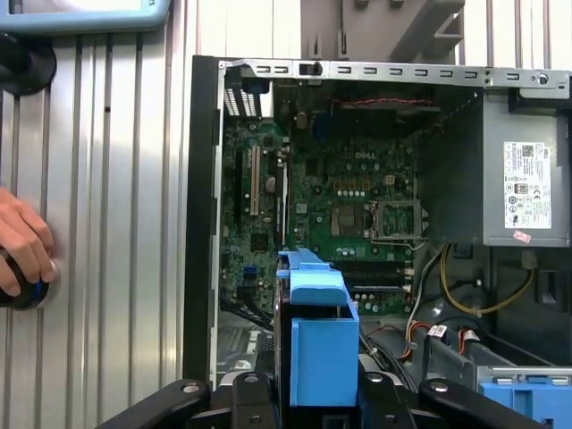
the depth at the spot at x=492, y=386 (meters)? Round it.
0.30

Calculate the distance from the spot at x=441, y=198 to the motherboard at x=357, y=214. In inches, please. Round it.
4

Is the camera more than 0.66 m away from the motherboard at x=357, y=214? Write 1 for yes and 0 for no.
0

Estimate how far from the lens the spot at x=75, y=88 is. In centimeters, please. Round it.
47

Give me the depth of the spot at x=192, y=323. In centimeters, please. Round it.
29

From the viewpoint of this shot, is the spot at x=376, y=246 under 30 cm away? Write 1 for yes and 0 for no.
0

